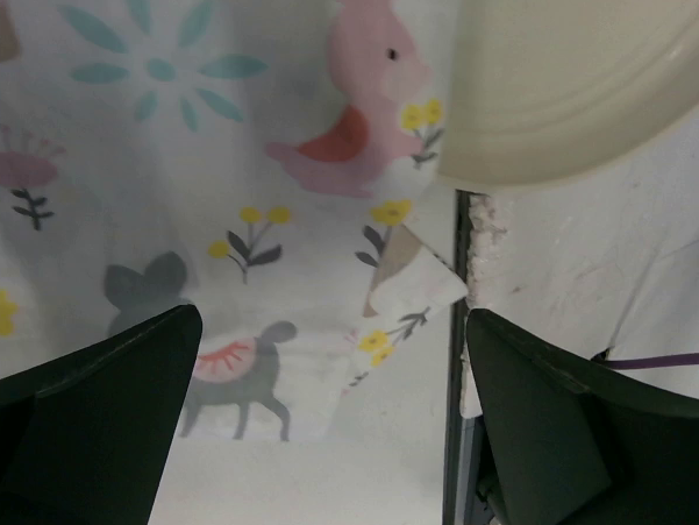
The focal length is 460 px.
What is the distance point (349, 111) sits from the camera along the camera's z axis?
0.469 feet

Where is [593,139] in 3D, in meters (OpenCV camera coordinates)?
(0.090, -0.046, 0.167)

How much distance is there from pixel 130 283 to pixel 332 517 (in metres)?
0.234

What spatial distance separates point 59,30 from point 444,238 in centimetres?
14.8

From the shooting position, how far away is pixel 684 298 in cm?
32.3

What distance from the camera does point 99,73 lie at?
0.378 ft

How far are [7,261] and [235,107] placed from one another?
8.1 cm

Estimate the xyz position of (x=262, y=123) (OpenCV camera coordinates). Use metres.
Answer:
(-0.027, -0.042, 0.138)

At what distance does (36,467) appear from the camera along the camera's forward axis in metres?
0.073

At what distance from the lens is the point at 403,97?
5.57 inches

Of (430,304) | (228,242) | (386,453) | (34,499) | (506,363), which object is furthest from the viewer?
(386,453)

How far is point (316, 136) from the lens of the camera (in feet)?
0.480

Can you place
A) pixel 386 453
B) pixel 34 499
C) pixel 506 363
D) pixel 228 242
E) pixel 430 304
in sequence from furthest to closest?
1. pixel 386 453
2. pixel 430 304
3. pixel 228 242
4. pixel 506 363
5. pixel 34 499

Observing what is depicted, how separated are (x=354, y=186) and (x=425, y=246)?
49mm

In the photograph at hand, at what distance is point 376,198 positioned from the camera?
166mm

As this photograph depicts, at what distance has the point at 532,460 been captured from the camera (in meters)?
0.098

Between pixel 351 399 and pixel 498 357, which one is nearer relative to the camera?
pixel 498 357

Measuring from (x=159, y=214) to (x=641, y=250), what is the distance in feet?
0.854

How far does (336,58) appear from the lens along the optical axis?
0.133 meters

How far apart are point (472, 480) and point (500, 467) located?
268 millimetres

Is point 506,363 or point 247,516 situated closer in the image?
point 506,363

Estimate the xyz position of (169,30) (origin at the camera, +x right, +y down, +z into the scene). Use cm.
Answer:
(-4.6, -5.9, 11.6)
